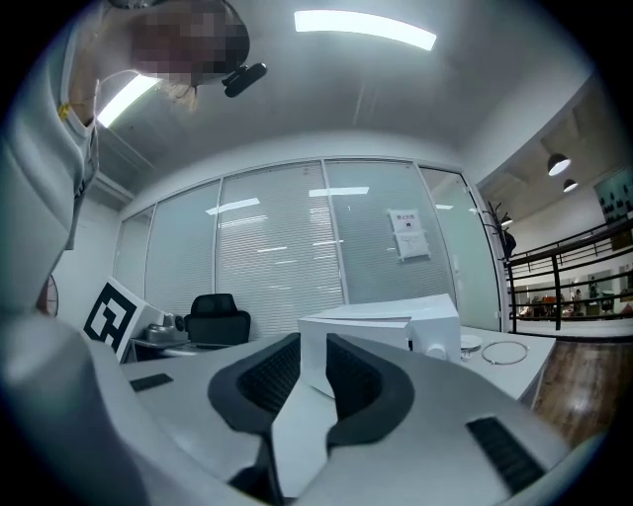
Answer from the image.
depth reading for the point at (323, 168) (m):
1.36
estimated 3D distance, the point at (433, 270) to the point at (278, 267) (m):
1.35
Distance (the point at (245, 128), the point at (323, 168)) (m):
1.33
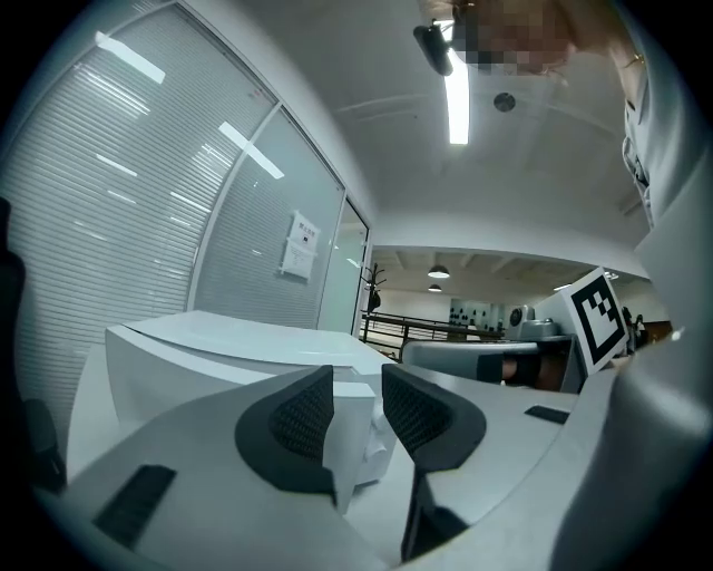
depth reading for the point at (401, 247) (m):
2.46
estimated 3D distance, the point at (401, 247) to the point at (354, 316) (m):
1.24
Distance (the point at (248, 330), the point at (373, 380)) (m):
0.27
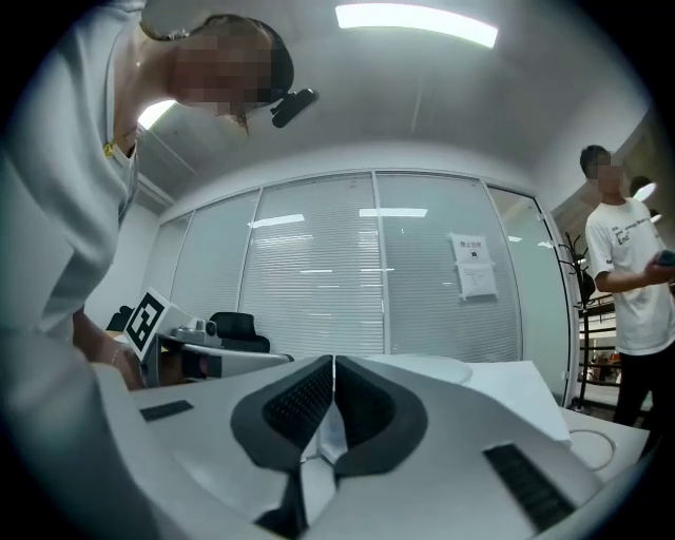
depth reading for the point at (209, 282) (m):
1.21
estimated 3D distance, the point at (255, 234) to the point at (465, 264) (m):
1.65
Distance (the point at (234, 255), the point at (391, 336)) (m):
1.37
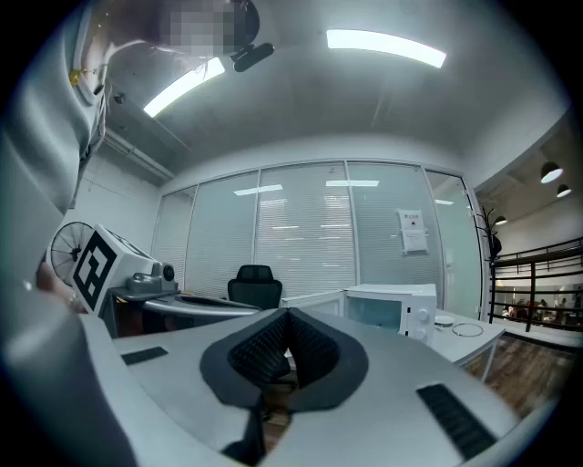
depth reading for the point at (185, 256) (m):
1.65
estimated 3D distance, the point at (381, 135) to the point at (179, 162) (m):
3.62
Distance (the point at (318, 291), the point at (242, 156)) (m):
2.07
